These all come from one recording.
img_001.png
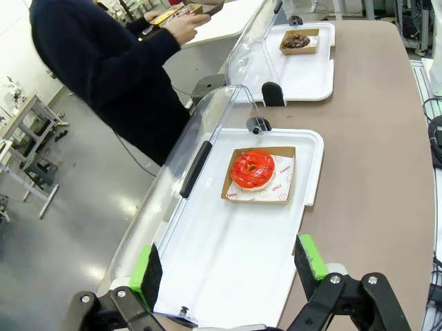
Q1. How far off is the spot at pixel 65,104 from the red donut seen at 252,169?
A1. 5129 mm

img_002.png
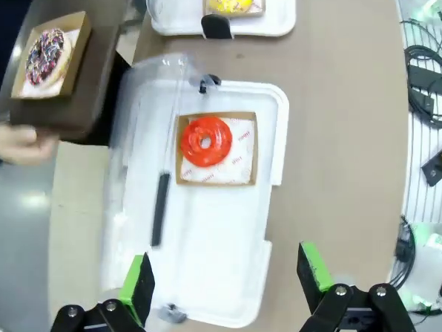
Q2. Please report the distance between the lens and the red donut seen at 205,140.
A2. 477 mm

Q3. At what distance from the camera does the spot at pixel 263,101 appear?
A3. 476 mm

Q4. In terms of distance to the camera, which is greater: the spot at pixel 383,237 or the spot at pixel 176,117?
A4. the spot at pixel 383,237

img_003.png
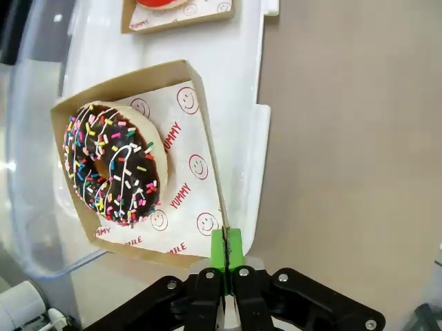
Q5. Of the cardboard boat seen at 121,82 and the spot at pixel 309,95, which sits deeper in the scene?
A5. the spot at pixel 309,95

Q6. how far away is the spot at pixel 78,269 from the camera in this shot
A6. 380 mm

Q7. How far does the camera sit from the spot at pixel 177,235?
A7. 181 mm

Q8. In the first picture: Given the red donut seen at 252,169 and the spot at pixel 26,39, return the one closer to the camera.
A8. the red donut seen at 252,169

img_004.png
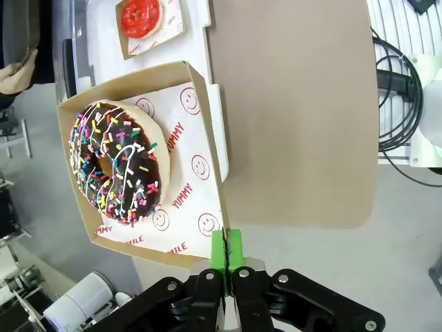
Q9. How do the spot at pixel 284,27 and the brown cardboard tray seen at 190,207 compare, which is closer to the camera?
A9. the brown cardboard tray seen at 190,207

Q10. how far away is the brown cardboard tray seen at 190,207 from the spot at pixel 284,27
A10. 320 mm

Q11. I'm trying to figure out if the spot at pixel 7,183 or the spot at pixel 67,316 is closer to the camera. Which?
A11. the spot at pixel 67,316

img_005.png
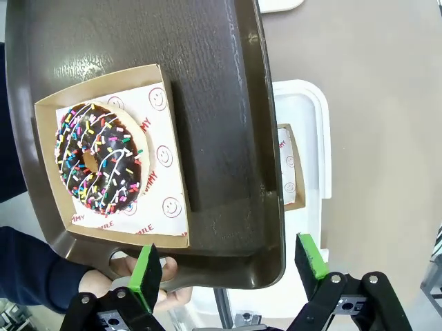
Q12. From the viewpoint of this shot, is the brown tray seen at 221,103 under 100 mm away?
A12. no

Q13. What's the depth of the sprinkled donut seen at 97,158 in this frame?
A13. 180 mm

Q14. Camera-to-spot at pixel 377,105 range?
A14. 323 mm

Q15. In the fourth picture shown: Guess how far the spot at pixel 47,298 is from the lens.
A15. 4430 mm

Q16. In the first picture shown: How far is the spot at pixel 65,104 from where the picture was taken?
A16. 4302 mm

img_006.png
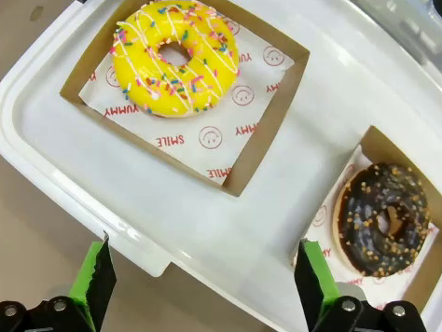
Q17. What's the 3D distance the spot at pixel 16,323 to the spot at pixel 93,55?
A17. 196 mm

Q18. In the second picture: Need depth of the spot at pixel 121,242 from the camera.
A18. 330 mm

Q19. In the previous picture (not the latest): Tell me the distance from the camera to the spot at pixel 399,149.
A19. 333 mm

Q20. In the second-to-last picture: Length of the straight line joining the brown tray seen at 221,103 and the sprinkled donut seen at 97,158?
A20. 105 mm

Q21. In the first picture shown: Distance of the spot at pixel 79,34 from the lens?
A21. 461 mm

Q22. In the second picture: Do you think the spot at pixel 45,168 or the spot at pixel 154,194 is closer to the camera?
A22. the spot at pixel 154,194

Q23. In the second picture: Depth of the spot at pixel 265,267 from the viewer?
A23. 444 mm

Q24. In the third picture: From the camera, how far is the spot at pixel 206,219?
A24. 168 mm

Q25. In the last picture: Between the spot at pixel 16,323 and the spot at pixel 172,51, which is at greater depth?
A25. the spot at pixel 172,51

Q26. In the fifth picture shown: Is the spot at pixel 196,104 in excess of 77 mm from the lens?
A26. yes

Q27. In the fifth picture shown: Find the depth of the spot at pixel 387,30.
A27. 282 mm

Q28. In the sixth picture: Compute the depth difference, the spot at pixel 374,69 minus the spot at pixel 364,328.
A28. 205 mm

